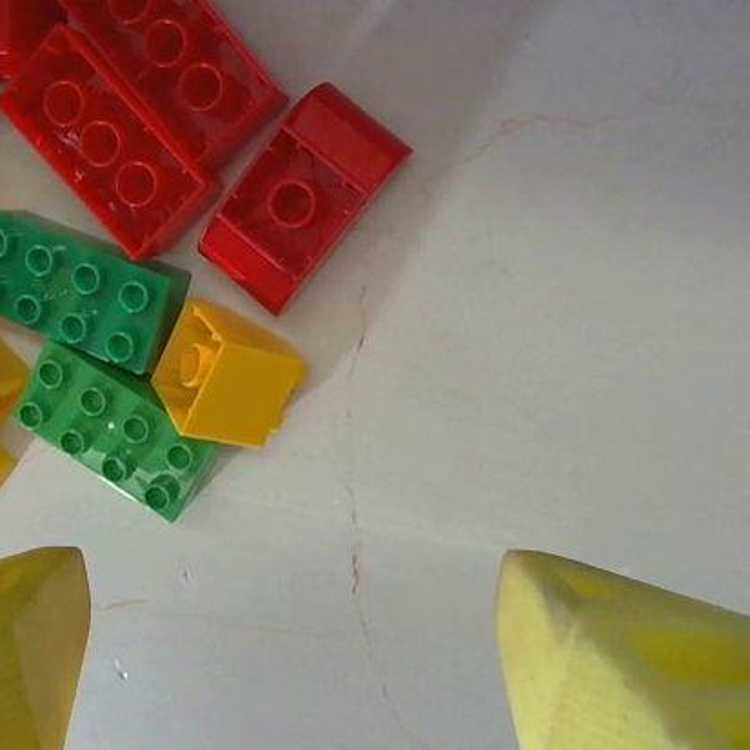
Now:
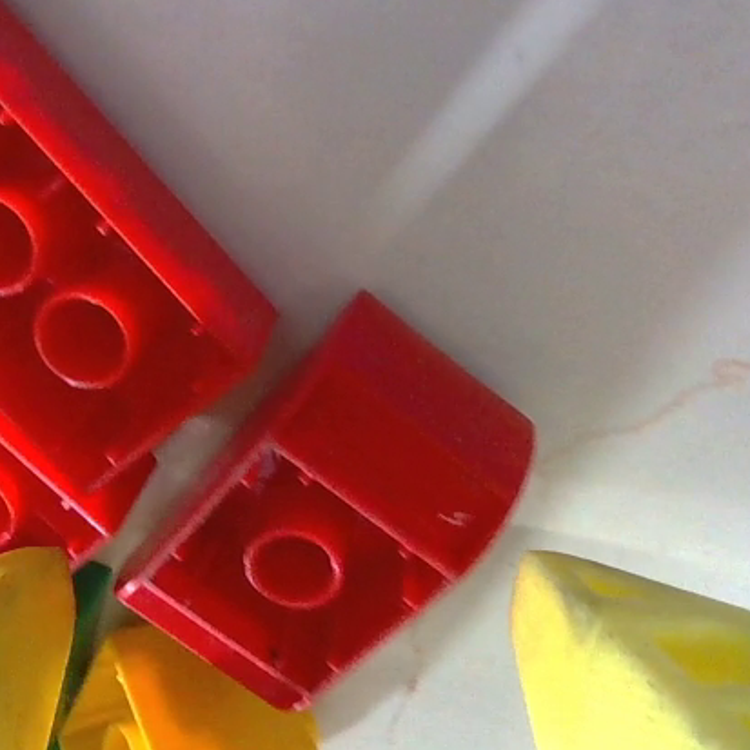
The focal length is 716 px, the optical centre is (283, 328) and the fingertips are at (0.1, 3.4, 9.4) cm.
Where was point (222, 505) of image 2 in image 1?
[258, 163]
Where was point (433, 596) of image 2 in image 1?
[358, 207]
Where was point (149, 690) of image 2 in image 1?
[212, 313]
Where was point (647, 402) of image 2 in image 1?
[472, 145]
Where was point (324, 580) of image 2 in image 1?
[306, 209]
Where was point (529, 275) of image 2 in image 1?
[408, 77]
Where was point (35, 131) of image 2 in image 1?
out of view
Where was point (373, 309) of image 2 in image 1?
[330, 88]
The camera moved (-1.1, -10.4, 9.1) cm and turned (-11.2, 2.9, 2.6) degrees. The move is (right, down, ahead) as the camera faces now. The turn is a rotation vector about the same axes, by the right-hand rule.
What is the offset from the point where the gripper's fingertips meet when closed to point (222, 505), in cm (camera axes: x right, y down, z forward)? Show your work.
In image 1: (258, 163)
Lens distortion: small
With the camera's turn undone = (258, 163) rotated by (11.2, -2.9, -2.6) degrees = (207, 8)
Shift in y = 8 - 505 = -497 px
Pixels from centre = 8 - 328 = -320 px
Depth = (focal length * move down - pixels from centre * move ahead) / shift = (716 * (-10.4) - (-320) * 9.1) / (-497) = (-7446.4 - (-2912)) / (-497) = -4534.4 / (-497) = 9.1 cm
Right of the camera = (x - centre x) * depth / focal length = (222 - 283) * 9.1 / 716 = -0.8 cm
Down from the camera = (y - centre y) * depth / focal length = (505 - 328) * 9.1 / 716 = 2.2 cm
From the fingertips = (right, down, depth) - fingertips = (-0.8, 2.2, 9.1) - (0.1, 3.4, 9.4) = (-0.9, -1.2, -0.3) cm
Between the fingers? maybe
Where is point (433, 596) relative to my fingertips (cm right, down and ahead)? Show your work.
In image 1: (358, 207)
Lens distortion: small
With the camera's turn undone = (358, 207) rotated by (11.2, -2.9, -2.6) degrees = (315, 54)
Shift in y = 54 - 596 = -542 px
Pixels from centre = 54 - 328 = -274 px
Depth = (focal length * move down - pixels from centre * move ahead) / shift = (716 * (-10.4) - (-274) * 9.1) / (-542) = (-7446.4 - (-2493.4)) / (-542) = -4953 / (-542) = 9.1 cm
Right of the camera = (x - centre x) * depth / focal length = (433 - 283) * 9.1 / 716 = 1.9 cm
Down from the camera = (y - centre y) * depth / focal length = (596 - 328) * 9.1 / 716 = 3.4 cm
From the fingertips = (right, down, depth) - fingertips = (1.9, 3.4, 9.1) - (0.1, 3.4, 9.4) = (1.8, 0.0, -0.3) cm
Between the fingers? yes
